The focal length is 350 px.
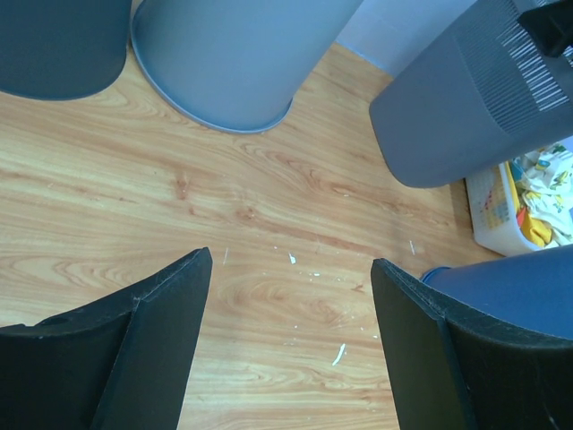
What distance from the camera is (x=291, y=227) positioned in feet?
1.579

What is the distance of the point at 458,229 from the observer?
0.707 m

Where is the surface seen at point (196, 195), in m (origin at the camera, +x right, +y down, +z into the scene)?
(-0.115, -0.027, 0.421)

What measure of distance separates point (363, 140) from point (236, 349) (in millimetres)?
428

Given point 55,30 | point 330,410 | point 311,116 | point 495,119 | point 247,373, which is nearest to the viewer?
point 55,30

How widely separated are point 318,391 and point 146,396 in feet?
1.231

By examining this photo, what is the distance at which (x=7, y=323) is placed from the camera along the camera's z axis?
0.288 m

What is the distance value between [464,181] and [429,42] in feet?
1.009

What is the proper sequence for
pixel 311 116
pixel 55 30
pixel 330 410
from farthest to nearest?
pixel 311 116 → pixel 330 410 → pixel 55 30

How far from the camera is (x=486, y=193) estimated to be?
0.708 m

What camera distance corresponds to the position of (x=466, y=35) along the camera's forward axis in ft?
1.611

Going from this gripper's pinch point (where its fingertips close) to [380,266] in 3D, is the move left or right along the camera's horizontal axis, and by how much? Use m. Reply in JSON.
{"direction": "right", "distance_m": 0.035}

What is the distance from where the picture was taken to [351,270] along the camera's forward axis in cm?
51.4

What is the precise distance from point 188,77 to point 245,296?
26.7cm

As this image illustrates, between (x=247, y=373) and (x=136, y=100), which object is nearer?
(x=247, y=373)

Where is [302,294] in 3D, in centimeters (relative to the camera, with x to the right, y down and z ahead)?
(1.3, 9.8, 45.3)

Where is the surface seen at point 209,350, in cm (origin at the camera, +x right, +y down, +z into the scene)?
(-8.6, 13.9, 36.7)

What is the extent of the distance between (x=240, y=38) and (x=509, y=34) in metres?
0.341

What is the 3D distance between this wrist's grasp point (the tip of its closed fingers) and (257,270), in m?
0.288

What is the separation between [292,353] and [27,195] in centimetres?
32.3

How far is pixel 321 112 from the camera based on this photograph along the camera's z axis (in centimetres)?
60.3

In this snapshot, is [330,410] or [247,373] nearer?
[247,373]

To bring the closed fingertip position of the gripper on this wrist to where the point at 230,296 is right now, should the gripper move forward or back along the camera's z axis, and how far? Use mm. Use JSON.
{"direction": "forward", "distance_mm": 251}

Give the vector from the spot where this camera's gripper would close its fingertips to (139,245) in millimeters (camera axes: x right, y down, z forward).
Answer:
(-160, 11, 216)

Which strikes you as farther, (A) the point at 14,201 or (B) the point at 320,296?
(B) the point at 320,296

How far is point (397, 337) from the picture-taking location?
11.0 centimetres

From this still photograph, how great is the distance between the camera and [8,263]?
0.989 ft
